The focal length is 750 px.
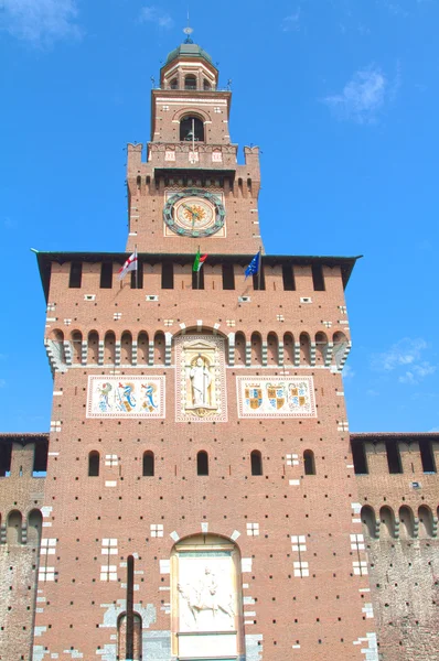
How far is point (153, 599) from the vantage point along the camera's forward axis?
21594mm

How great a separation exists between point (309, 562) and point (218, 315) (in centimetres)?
864

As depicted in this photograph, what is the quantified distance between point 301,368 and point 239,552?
6.55m

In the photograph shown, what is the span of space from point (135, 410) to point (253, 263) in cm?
650

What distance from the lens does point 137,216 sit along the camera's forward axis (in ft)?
94.5

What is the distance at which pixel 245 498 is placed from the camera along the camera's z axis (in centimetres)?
2319

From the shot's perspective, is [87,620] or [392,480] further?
[392,480]

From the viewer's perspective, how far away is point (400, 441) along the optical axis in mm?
25828

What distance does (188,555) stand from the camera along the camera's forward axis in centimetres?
2252

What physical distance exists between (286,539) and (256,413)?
4.11 m

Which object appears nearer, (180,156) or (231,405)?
(231,405)

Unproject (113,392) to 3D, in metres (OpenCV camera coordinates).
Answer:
(-3.46, 2.03, 24.45)

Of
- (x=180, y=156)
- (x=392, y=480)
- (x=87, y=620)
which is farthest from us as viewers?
(x=180, y=156)

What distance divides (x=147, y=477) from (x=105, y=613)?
4.09m

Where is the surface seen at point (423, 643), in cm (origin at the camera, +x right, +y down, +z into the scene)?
(625, 964, 2311)

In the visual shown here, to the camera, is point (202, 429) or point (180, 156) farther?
point (180, 156)

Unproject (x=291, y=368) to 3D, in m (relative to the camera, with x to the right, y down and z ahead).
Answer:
(2.45, 1.29, 25.53)

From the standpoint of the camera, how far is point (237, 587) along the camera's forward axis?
73.0 ft

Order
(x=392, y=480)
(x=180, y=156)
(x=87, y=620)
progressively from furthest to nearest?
(x=180, y=156), (x=392, y=480), (x=87, y=620)

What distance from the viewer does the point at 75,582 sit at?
21.6 m

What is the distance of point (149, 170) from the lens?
2995 cm

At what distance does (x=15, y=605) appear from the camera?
73.4 ft

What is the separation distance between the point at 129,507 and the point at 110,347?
5.47 meters
